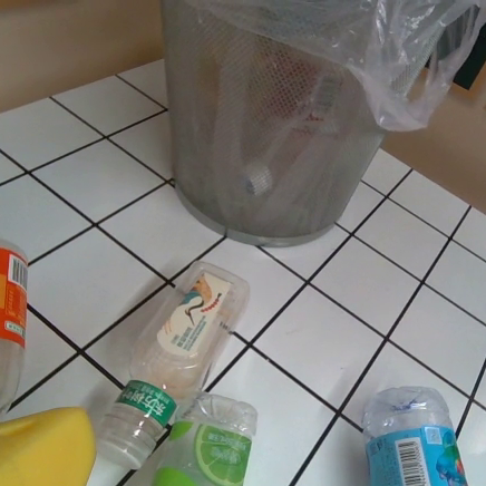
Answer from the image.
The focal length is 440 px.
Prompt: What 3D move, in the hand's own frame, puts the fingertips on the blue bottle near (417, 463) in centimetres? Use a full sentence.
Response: For the jaws to reach the blue bottle near (417, 463), they need to travel 7.8 cm right, 18.5 cm down and 14.6 cm forward.

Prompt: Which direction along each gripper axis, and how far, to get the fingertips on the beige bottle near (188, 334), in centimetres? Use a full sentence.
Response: The gripper should go 8.8 cm left, 11.8 cm down and 20.5 cm forward.

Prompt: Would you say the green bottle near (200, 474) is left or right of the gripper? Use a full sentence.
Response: Relative to my fingers, the green bottle near (200, 474) is on my left.

